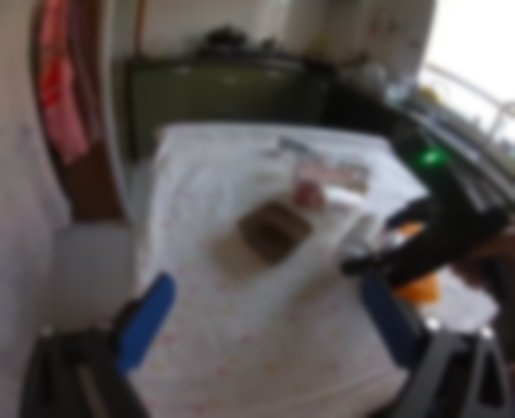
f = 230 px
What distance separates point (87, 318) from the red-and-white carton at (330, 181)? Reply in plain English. Approximately 102.0cm.
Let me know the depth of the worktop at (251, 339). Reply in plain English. 18.2cm from the camera.
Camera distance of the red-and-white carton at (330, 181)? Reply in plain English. That's 30.6cm.
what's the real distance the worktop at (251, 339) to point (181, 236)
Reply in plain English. Around 14.3cm, point to point.
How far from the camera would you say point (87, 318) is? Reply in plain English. 67.6cm or so.
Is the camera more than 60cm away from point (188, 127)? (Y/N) N
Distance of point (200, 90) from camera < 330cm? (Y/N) Y
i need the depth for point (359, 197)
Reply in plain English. About 29.4cm.
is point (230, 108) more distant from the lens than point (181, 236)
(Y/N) Y
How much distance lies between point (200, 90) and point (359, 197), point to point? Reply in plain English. Best guess: 140.0cm.
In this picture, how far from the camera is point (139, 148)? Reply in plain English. It's roughly 144.7cm from the lens.
